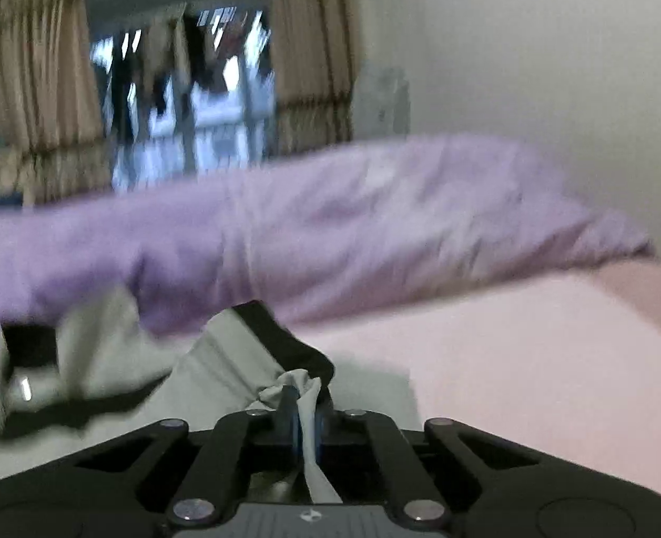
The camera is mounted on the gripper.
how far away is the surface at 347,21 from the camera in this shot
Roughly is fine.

about 2.3 meters

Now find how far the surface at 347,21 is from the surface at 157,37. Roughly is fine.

about 1.4 meters

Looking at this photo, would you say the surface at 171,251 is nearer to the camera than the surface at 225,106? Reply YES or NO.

YES

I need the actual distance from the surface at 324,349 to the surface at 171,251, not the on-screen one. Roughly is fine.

about 0.2 meters

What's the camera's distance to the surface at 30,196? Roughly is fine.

about 1.8 meters

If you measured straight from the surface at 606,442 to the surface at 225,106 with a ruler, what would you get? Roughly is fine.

about 3.4 meters

